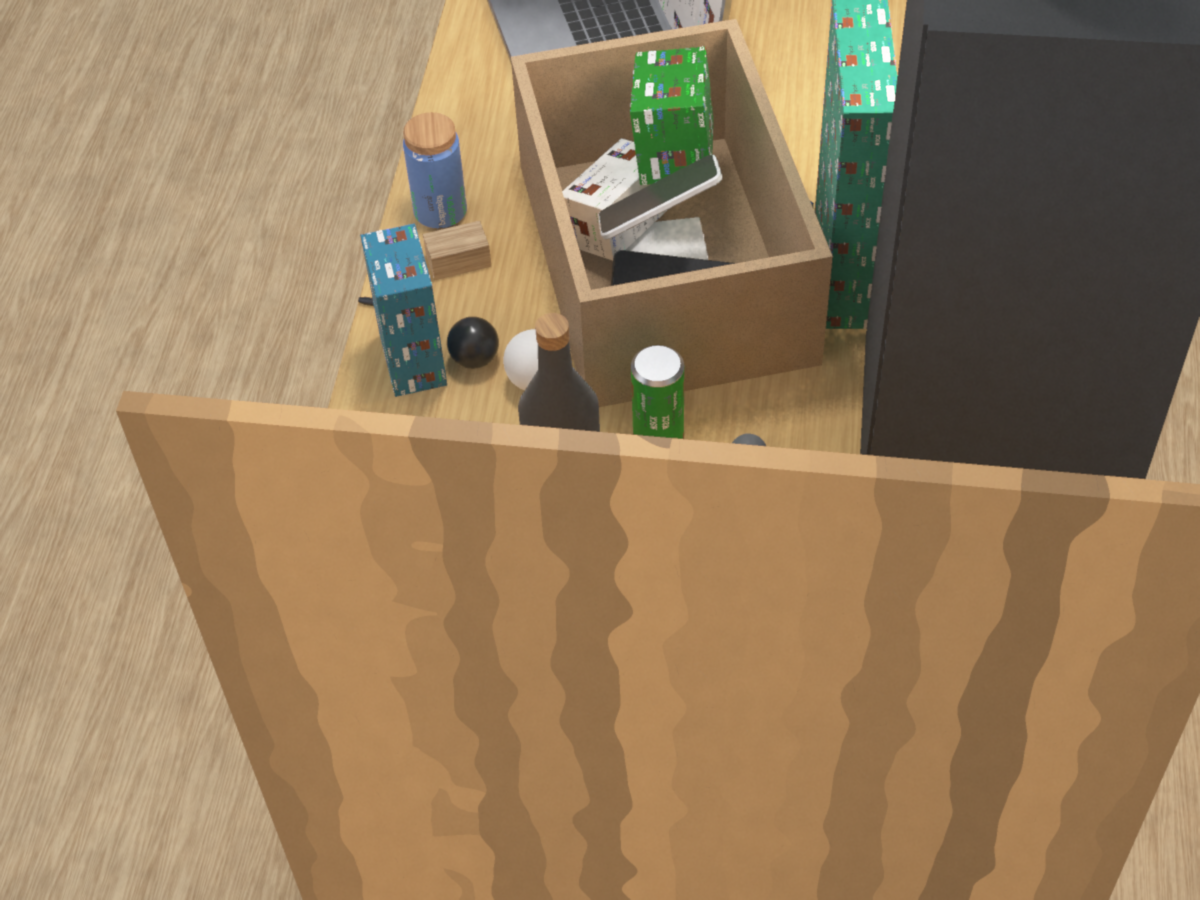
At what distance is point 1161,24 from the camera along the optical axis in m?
1.352

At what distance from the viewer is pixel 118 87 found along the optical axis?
11.283 feet

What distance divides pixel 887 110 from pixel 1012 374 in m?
0.310

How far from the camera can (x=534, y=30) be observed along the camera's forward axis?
2.342 metres

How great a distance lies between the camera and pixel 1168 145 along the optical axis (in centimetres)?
141.4

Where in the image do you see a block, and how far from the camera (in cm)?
(457, 250), 208.1 cm

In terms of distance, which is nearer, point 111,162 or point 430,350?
point 430,350

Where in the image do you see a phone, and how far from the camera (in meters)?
(659, 196), 1.959 meters

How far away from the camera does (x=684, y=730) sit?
168.3 centimetres

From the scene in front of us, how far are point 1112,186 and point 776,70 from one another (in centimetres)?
90.4

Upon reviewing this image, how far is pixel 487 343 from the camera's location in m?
1.982

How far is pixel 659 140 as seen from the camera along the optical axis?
1987 mm

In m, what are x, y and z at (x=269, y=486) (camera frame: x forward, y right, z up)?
(1.464, -0.261, -0.029)

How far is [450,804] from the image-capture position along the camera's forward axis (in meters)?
1.869

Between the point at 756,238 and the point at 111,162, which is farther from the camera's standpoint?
the point at 111,162

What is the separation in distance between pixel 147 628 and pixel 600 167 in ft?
3.564

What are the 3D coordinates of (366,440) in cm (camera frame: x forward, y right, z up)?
(139.8, -17.6, 0.7)

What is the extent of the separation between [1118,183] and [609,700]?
62.2cm
